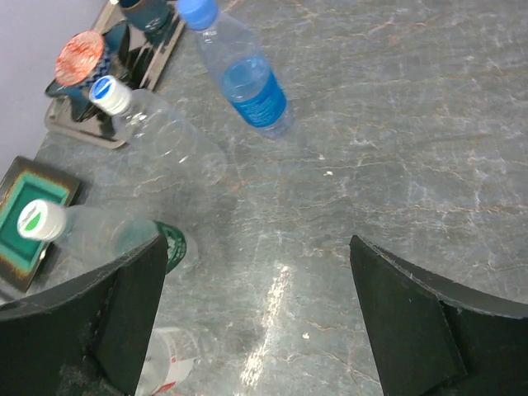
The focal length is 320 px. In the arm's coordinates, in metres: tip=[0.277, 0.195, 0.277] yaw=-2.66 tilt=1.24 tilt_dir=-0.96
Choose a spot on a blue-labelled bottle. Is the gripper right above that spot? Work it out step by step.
Blue-labelled bottle: at (235, 62)
Where the gripper would land: (340, 287)
Gap right in the image ≈ -0.063 m
Gap up in the image ≈ 0.214 m
Image right, in the arm's axes = (cos(yaw), sin(yaw)) = (cos(-2.66), sin(-2.66)) = (-0.886, -0.463)
Image up, in the arm's axes = (-sin(yaw), cos(yaw)) = (0.463, -0.886)
Move = gap right × image right + gap up × image up = -0.063 × (-0.886, -0.463) + 0.214 × (0.463, -0.886) = (0.155, -0.160) m
Target = tip + move = (0.277, 0.195) + (0.155, -0.160) = (0.432, 0.035) m
Length of the move = √(0.155² + (-0.160)²) = 0.223 m
Lined up (within 0.02 m)? 0.223 ≥ 0.02, so no
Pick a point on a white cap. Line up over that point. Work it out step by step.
White cap: at (43, 218)
Where the gripper would land: (340, 287)
Gap right in the image ≈ -0.198 m
Gap up in the image ≈ 0.044 m
Image right, in the arm's axes = (cos(yaw), sin(yaw)) = (cos(-2.66), sin(-2.66)) = (-0.886, -0.463)
Image up, in the arm's axes = (-sin(yaw), cos(yaw)) = (0.463, -0.886)
Move = gap right × image right + gap up × image up = -0.198 × (-0.886, -0.463) + 0.044 × (0.463, -0.886) = (0.196, 0.053) m
Target = tip + move = (0.277, 0.195) + (0.196, 0.053) = (0.473, 0.248) m
Length of the move = √(0.196² + 0.053²) = 0.203 m
Lined up before moving (within 0.02 m)? 0.203 ≥ 0.02, so no
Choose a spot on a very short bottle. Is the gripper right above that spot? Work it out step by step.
Very short bottle: at (145, 121)
Where the gripper would land: (340, 287)
Gap right in the image ≈ -0.163 m
Gap up in the image ≈ 0.162 m
Image right, in the arm's axes = (cos(yaw), sin(yaw)) = (cos(-2.66), sin(-2.66)) = (-0.886, -0.463)
Image up, in the arm's axes = (-sin(yaw), cos(yaw)) = (0.463, -0.886)
Move = gap right × image right + gap up × image up = -0.163 × (-0.886, -0.463) + 0.162 × (0.463, -0.886) = (0.219, -0.068) m
Target = tip + move = (0.277, 0.195) + (0.219, -0.068) = (0.496, 0.127) m
Length of the move = √(0.219² + (-0.068)²) = 0.229 m
Lined up (within 0.02 m)? 0.229 ≥ 0.02, so no
